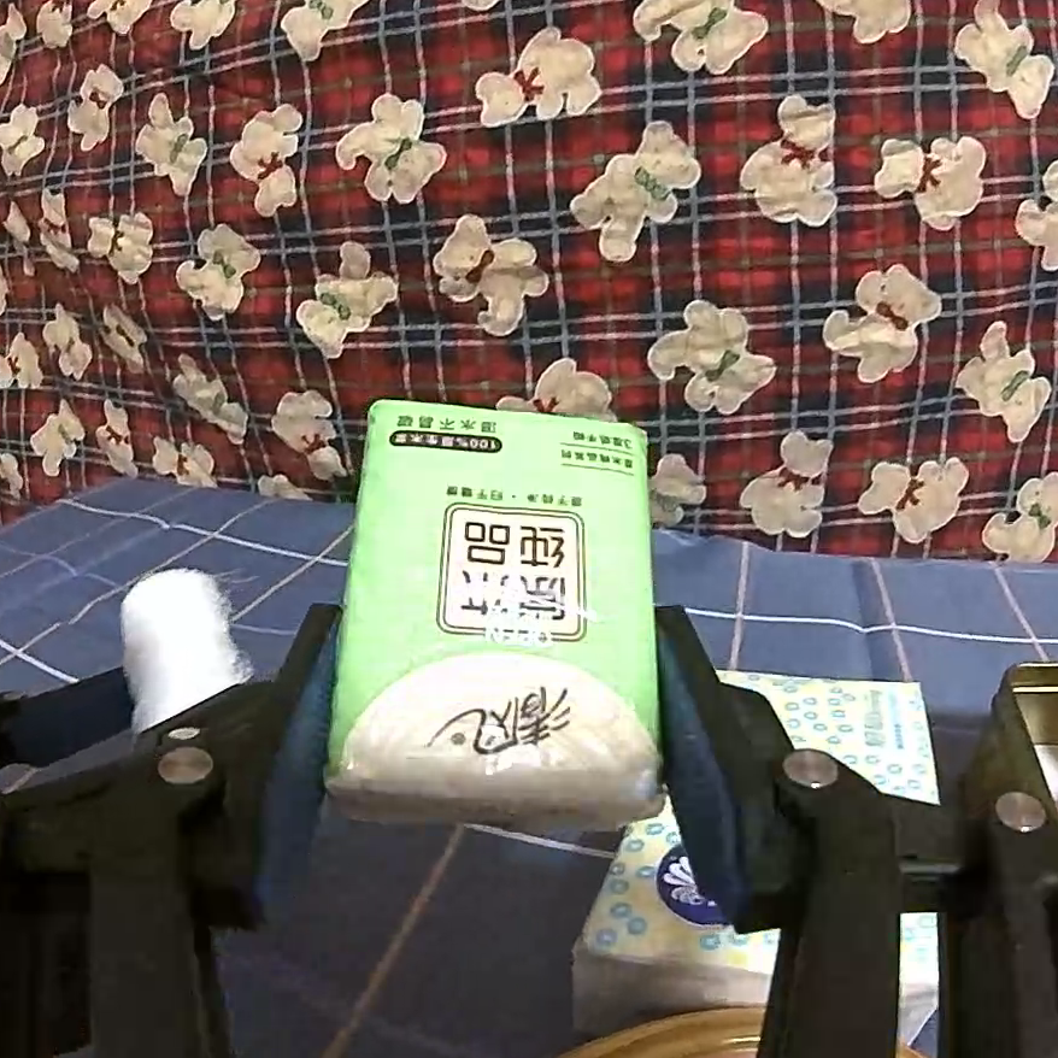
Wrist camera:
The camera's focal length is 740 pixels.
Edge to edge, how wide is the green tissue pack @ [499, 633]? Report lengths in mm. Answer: 46 mm
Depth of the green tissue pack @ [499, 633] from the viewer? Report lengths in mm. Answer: 104 mm
